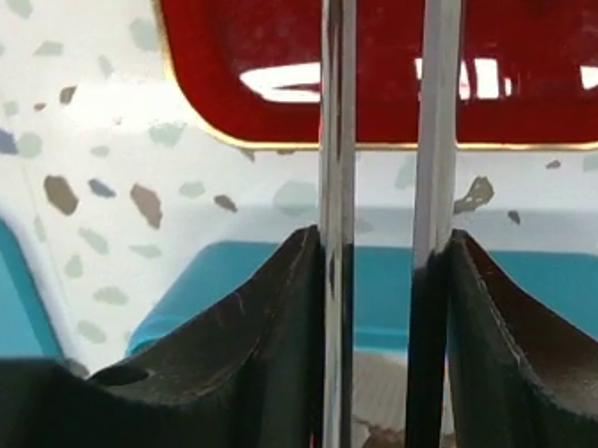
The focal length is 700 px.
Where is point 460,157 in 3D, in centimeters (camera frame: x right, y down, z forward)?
(5.8, -2.4, 24.9)

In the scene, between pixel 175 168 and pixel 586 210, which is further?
pixel 175 168

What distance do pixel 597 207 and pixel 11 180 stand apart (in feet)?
0.798

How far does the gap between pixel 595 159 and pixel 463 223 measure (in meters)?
0.055

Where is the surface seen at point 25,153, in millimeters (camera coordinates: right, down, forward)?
(-114, -30, 309)

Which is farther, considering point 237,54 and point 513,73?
point 237,54

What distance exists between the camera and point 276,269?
4.71 inches

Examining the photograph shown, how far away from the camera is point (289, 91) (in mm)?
256

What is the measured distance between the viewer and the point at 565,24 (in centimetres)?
21.3

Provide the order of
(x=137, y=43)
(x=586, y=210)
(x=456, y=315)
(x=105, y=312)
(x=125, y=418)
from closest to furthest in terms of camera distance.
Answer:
(x=125, y=418) < (x=456, y=315) < (x=586, y=210) < (x=137, y=43) < (x=105, y=312)

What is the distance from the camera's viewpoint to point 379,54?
9.35 inches

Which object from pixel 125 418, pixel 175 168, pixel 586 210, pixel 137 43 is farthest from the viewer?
pixel 175 168

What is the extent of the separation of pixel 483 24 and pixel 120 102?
0.145 metres

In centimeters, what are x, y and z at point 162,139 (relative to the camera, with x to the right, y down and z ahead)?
(-5.3, -3.4, 28.5)

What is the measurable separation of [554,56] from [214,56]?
0.119 metres

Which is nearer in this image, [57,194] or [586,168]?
[586,168]

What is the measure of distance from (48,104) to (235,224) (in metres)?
0.089

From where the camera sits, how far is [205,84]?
0.253 metres

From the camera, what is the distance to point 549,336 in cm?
8.5

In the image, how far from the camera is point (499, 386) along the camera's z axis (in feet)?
0.232

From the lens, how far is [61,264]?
33.4 cm

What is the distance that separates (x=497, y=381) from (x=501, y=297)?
3.0 centimetres

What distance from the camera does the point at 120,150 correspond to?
294mm
